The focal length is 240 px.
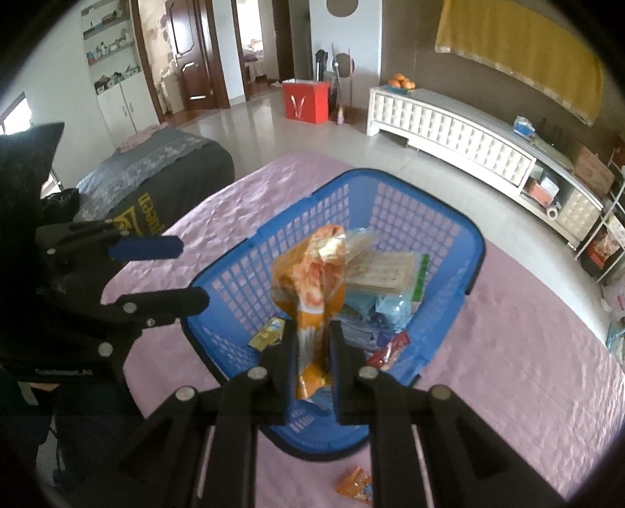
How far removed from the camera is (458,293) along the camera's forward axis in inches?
6.32

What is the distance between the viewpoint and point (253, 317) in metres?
0.242

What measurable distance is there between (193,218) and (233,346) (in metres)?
0.301

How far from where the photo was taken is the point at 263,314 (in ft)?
0.825

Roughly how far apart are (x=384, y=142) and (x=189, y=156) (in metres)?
1.310

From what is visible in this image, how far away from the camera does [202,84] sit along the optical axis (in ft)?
6.521

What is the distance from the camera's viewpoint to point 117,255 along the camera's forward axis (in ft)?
0.381

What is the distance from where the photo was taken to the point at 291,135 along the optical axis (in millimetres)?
1564

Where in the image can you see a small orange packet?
(354, 485)

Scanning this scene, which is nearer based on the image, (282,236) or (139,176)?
(282,236)

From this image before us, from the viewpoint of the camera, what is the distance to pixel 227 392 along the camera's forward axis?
61 mm

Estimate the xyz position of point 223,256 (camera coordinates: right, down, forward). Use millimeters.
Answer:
(-72, -7, 184)

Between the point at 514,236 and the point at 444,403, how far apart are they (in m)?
1.358

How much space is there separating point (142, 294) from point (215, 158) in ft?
2.272

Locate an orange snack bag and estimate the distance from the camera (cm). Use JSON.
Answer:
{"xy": [309, 281], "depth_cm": 10.3}

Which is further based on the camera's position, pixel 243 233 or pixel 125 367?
pixel 243 233

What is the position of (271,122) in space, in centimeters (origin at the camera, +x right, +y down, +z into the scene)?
(-35.2, -121.9, 175.9)

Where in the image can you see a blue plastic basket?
(461,274)

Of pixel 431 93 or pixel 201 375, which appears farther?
pixel 431 93

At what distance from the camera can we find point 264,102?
2.200 meters
